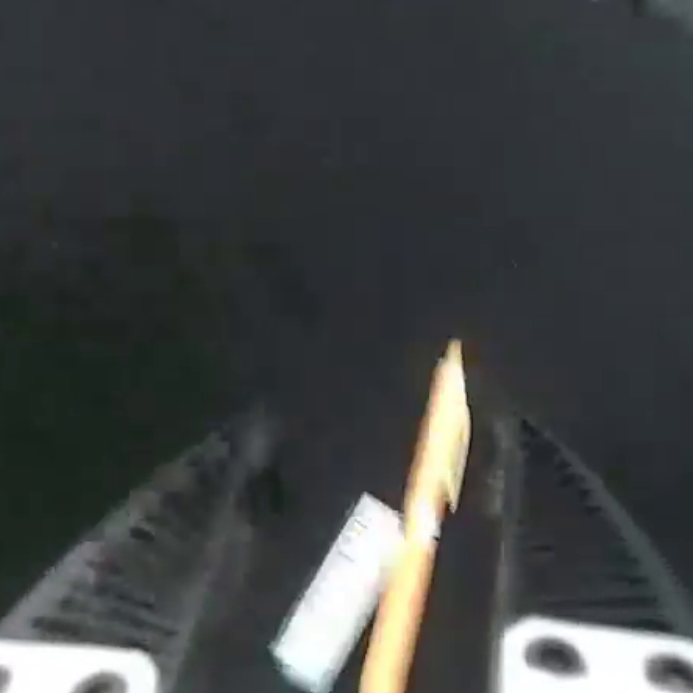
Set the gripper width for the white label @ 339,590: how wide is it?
about 2.4 cm
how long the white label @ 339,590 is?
about 6.6 cm
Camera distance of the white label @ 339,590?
about 24.7 cm
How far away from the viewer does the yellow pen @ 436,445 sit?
about 27.0 cm
